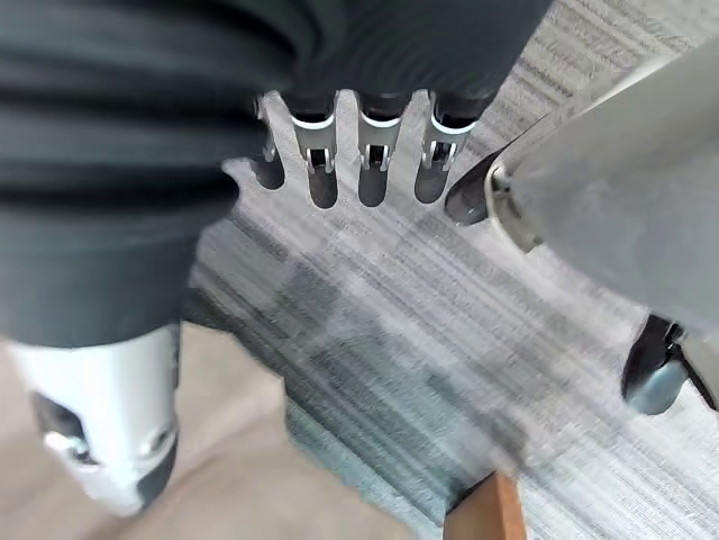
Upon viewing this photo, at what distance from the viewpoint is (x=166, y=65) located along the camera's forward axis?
4.5 cm

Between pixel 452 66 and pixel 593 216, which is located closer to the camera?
pixel 452 66

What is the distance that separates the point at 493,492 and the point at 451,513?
0.086m

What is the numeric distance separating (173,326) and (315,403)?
521 millimetres

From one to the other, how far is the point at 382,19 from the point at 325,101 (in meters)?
0.061

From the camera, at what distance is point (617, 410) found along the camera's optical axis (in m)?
0.486

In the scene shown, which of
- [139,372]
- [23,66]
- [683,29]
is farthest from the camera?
[683,29]

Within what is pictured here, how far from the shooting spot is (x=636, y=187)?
0.413 ft

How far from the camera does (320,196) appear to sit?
0.177 metres

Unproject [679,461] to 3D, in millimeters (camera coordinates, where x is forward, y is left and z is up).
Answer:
(479, -474, -258)

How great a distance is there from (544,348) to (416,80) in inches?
20.24

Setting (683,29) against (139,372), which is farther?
(683,29)

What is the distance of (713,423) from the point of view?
46.7cm

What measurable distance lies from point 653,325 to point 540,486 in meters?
0.285

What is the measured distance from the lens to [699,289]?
0.108 metres

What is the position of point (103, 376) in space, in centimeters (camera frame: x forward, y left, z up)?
(6.3, 4.6, -1.7)

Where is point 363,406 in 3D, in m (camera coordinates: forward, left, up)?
(0.542, -0.021, -0.198)

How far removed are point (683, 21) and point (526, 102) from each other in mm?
223

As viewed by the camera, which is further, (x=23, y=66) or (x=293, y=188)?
(x=293, y=188)

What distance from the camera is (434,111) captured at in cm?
11.7

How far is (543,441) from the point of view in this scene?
50.8 cm

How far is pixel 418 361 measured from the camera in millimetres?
522

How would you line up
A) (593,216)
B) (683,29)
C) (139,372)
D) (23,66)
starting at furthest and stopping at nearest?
(683,29) → (593,216) → (139,372) → (23,66)
